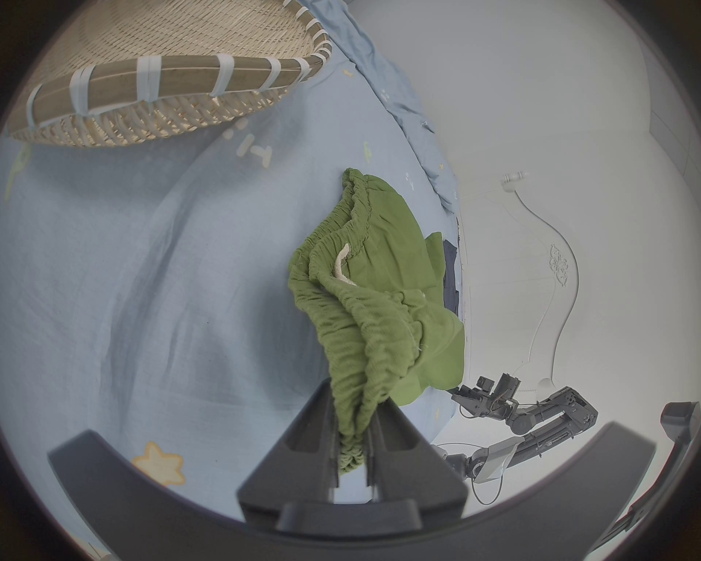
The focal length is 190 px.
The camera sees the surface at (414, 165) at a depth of 53.2 centimetres.
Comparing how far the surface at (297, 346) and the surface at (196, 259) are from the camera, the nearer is the surface at (196, 259).
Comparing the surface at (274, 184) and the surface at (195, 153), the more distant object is the surface at (274, 184).
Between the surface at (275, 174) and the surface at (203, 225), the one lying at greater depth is the surface at (275, 174).
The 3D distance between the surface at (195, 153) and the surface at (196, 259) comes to 7.6 centimetres.
